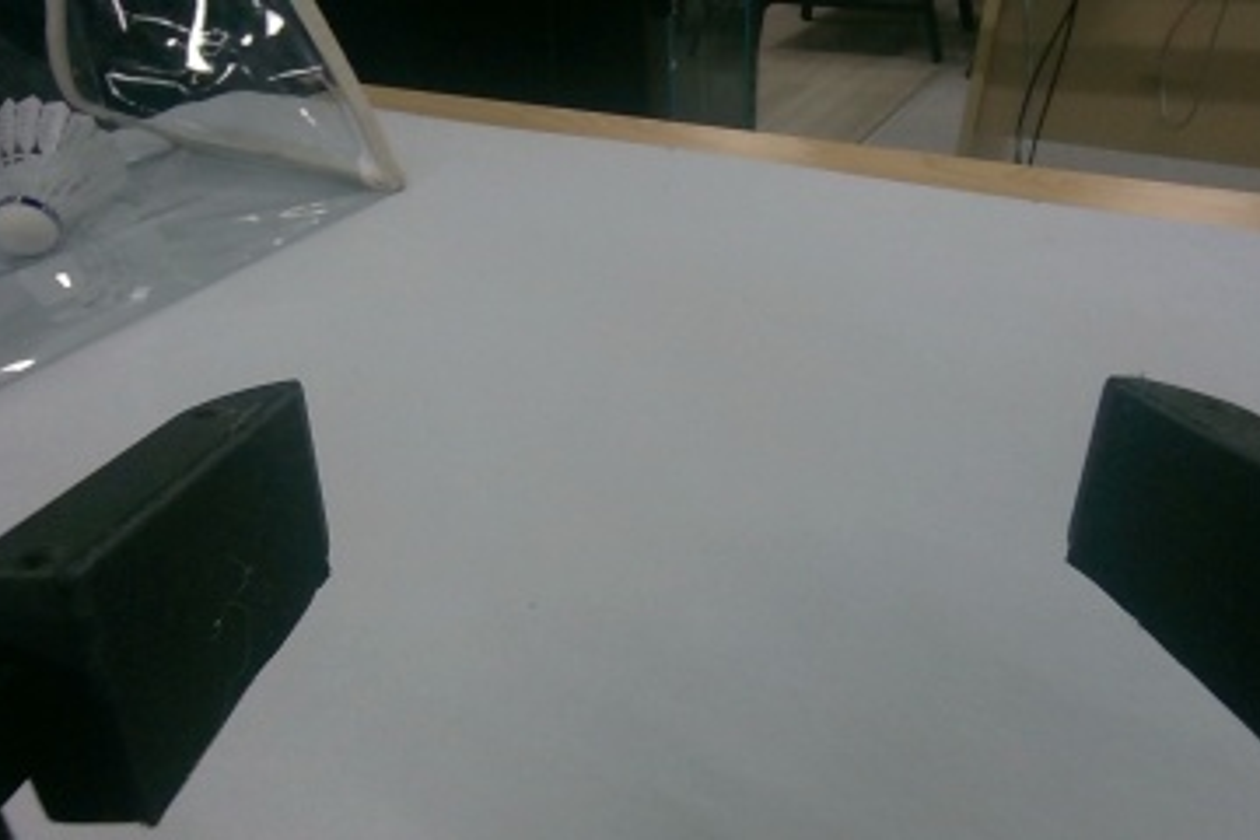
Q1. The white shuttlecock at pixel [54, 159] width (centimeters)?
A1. 6.7

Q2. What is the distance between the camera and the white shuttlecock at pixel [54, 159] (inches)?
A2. 15.5

